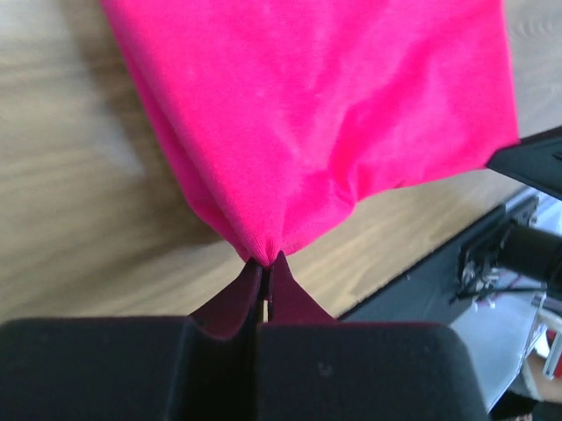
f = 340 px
Q1. What's the distance from my viewpoint to point x=224, y=200 in inches? Leave out the unit.
A1. 5.6

Q2. how much behind point x=296, y=110 is point x=420, y=105
I need it in inches. Leave out the unit.
A2. 1.4

Q3. Depth reading at the pink t-shirt seen at x=316, y=115 in inches? Leave out the unit.
A3. 6.9

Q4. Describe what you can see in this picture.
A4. A dark gripper is pinching a bright pink piece of fabric over a wood-grain surface, with another dark gripper-like tip at the fabric's right corner and dark equipment at the lower right.

Q5. Determine whether point x=545, y=103 or point x=175, y=253 is closer to the camera.
A5. point x=175, y=253

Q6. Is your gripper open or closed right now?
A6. Closed, pinching the fabric

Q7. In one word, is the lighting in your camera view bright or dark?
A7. Bright

